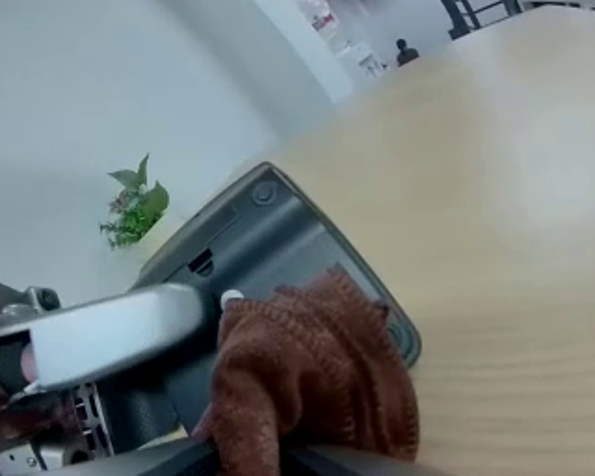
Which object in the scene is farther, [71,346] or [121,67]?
[121,67]

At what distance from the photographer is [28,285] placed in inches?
16.98

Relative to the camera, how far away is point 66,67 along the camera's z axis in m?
0.623

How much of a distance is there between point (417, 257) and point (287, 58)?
4.372 ft

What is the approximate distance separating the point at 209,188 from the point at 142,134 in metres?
0.272

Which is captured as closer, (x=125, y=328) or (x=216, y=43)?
(x=125, y=328)

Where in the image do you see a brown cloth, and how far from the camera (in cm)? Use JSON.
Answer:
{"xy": [285, 376], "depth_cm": 8.9}

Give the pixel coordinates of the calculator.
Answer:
(270,235)

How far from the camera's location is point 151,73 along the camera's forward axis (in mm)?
863

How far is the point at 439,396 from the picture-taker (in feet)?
0.305

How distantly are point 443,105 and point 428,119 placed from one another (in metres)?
0.035

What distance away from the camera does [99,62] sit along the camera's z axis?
0.717 m

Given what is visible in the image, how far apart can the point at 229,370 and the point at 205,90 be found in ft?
3.920

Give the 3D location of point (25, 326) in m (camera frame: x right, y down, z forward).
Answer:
(-0.115, 0.033, 0.082)

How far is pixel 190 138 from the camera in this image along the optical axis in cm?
91.3

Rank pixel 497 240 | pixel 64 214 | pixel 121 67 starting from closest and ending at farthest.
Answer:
pixel 497 240 < pixel 64 214 < pixel 121 67

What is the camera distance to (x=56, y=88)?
59.1 cm

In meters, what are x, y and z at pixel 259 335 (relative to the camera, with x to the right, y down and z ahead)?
(-0.013, 0.035, 0.095)

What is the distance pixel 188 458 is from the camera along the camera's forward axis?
0.065 metres
